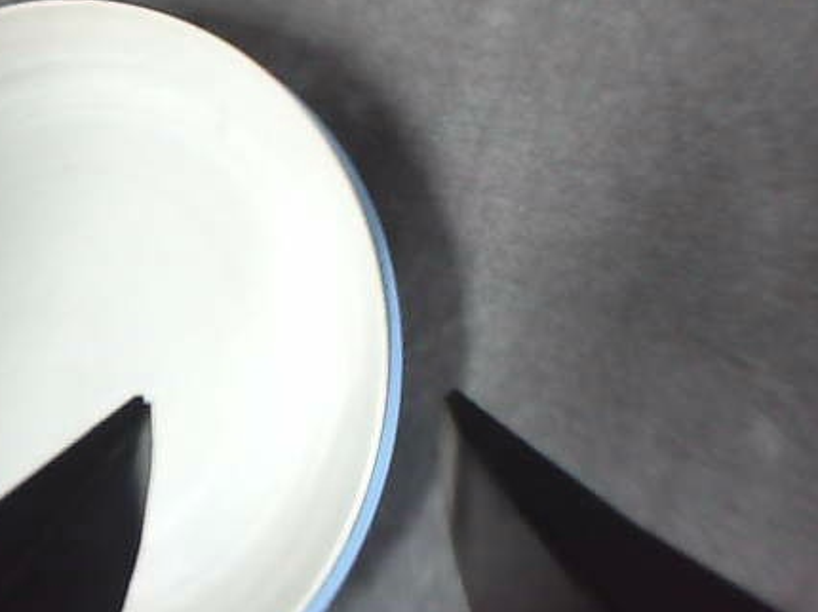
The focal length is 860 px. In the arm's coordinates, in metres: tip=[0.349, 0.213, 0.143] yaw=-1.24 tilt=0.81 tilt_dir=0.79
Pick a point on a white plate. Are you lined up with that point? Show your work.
White plate: pixel (58, 337)
Spot straight below the gripper: (472, 466)
Error right in the image ≈ -0.120 m
Error up in the image ≈ 0.039 m
Image right, in the arm's axes = (cos(yaw), sin(yaw)) = (cos(-1.24), sin(-1.24)) = (0.325, -0.946)
Image up, in the arm's axes = (-sin(yaw), cos(yaw)) = (0.946, 0.325)
Move = error right × image right + error up × image up = -0.120 × (0.325, -0.946) + 0.039 × (0.946, 0.325) = (-0.002, 0.126) m
Target = tip + move = (0.349, 0.213) + (-0.002, 0.126) = (0.347, 0.339) m
Distance to move = √((-0.002)² + 0.126²) = 0.126 m
Lined up (within 0.02 m)? 0.126 ≥ 0.02, so no
